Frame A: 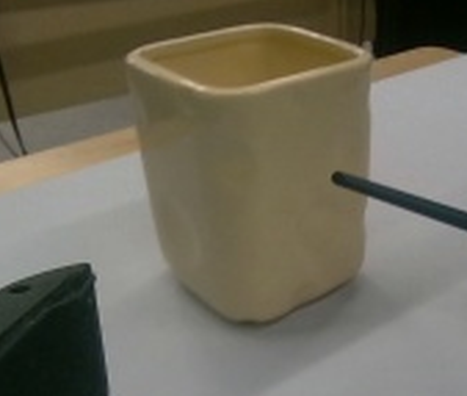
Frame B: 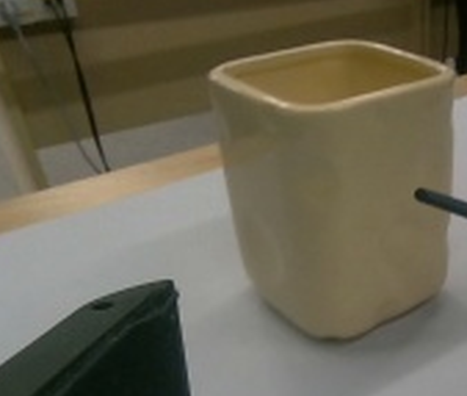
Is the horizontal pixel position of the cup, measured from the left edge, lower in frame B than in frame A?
no

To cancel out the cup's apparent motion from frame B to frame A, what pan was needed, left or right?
left

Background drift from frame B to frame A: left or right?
left

